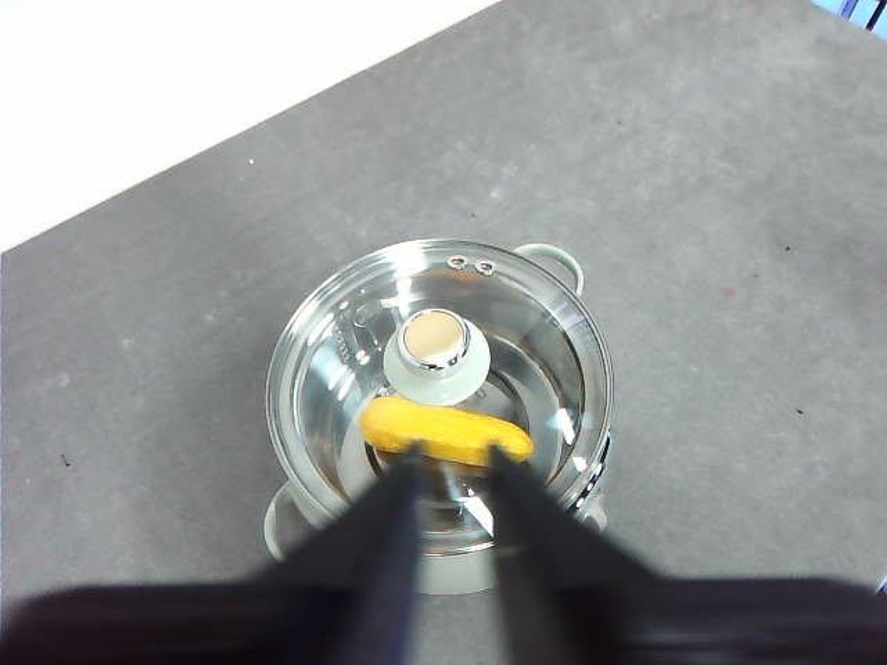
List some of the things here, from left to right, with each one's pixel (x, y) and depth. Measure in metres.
yellow toy corn: [392, 424]; 0.398 m
silver metal pot: [550, 374]; 0.514 m

